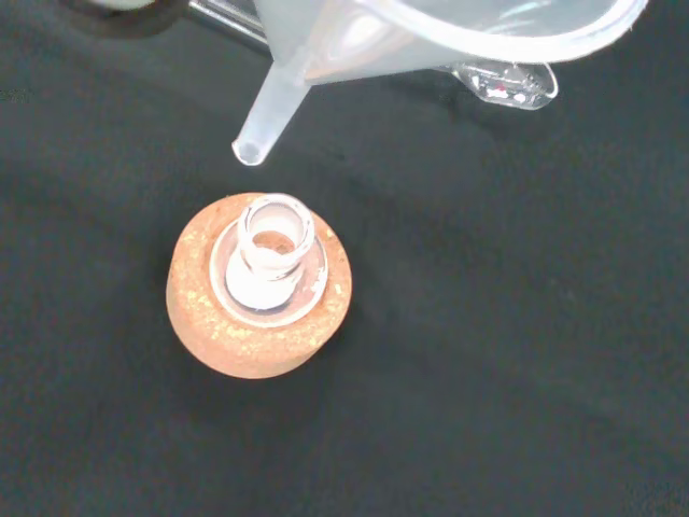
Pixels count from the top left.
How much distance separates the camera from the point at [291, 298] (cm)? Roughly 28.1cm from the viewpoint.
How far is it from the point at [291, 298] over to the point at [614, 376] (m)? Somewhere around 0.194m.
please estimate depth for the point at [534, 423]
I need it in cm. Estimated at 33.4cm.
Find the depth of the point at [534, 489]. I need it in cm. Approximately 32.0cm.
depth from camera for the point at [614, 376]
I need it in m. Close to 0.363m.
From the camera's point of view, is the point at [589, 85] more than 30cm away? yes
